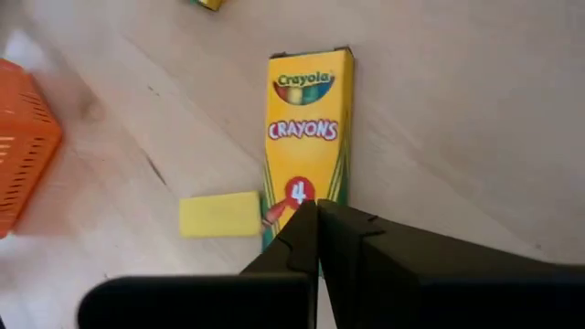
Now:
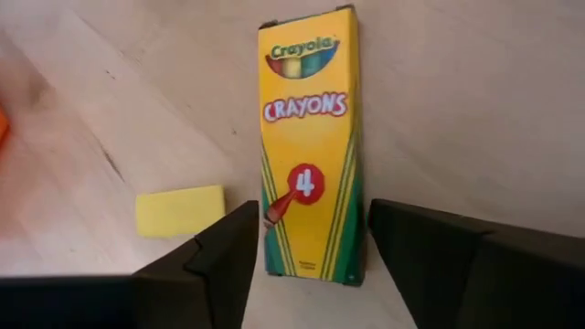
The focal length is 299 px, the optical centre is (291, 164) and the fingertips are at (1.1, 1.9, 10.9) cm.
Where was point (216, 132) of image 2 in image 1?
[250, 144]
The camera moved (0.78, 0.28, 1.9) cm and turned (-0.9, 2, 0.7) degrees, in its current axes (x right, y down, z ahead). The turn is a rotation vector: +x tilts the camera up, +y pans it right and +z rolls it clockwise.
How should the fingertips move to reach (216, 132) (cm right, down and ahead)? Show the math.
Same point in image 1: (250, 144)
Lens distortion: small
Without the rotation = (250, 144) rotated by (0.9, -2, -0.7) degrees = (239, 140)
Shift in x = 239 - 216 = 23 px
Pixels from centre = 239 - 291 = -52 px
Depth = (focal length * move right - pixels from centre * move ahead) / shift = (299 * 0.78 - (-52) * 1.9) / 23 = (233.22 - (-98.8)) / 23 = 332.02 / 23 = 14.4 cm
Right of the camera = (x - centre x) * depth / focal length = (216 - 291) * 14.4 / 299 = -3.6 cm
Down from the camera = (y - centre y) * depth / focal length = (132 - 164) * 14.4 / 299 = -1.5 cm
Offset = (right, down, depth) - fingertips = (-3.6, -1.5, 14.4) - (1.1, 1.9, 10.9) = (-4.7, -3.4, 3.5) cm
If I closed now, would that point be between the fingertips? no
